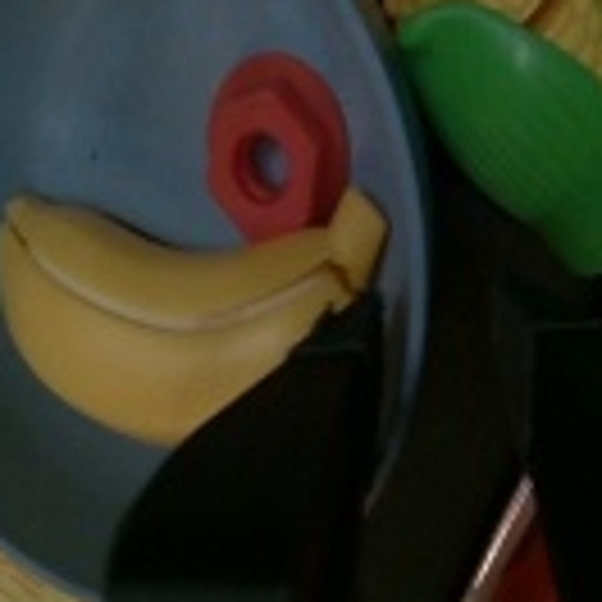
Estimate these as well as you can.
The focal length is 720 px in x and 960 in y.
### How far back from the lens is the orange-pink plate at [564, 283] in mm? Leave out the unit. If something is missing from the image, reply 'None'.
None

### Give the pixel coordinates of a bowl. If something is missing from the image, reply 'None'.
[93, 66]

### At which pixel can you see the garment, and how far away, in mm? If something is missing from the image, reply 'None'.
None

